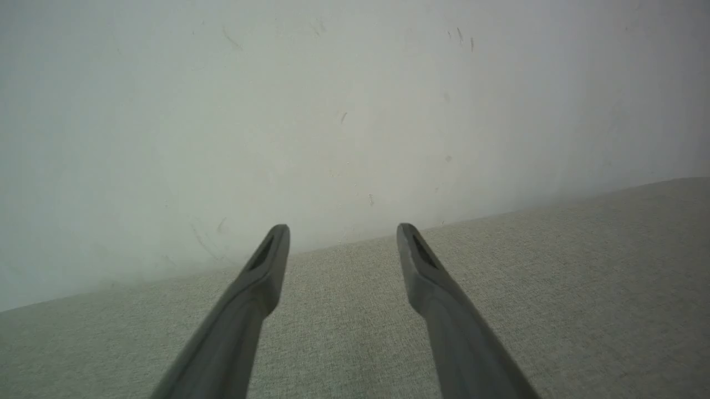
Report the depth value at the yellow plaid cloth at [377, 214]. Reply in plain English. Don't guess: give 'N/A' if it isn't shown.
N/A
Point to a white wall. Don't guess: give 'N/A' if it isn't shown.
[277, 111]
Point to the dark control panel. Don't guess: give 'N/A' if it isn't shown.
N/A
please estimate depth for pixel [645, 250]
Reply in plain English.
The camera is 8.5 inches from pixel [645, 250].
